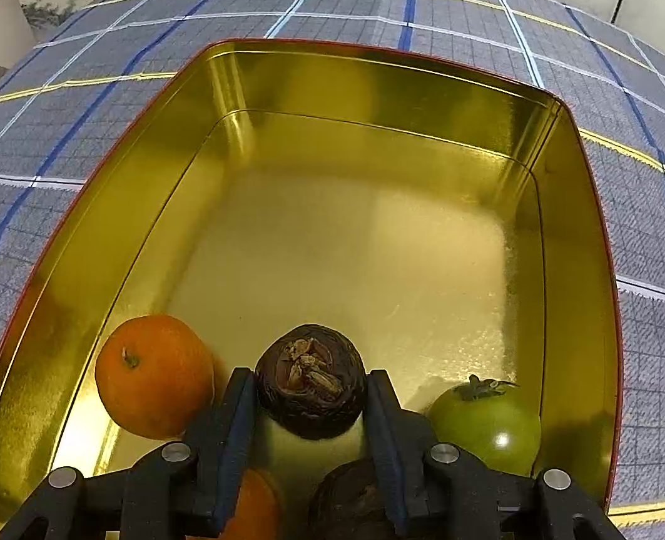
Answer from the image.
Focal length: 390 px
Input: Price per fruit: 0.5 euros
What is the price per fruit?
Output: The price is 0.5 euros per fruit.
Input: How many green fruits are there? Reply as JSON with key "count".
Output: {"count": 1}
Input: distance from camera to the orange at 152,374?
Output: 0.100 m
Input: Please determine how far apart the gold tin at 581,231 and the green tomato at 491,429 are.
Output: 0.081 m
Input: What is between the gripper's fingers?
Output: It is a dark brown, wrinkled round fruit with a dried top.
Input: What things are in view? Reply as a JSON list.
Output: ["gold tin", "orange citrus fruit", "dark wrinkled round fruit", "green tomato", "checked cloth", "black gripper"]
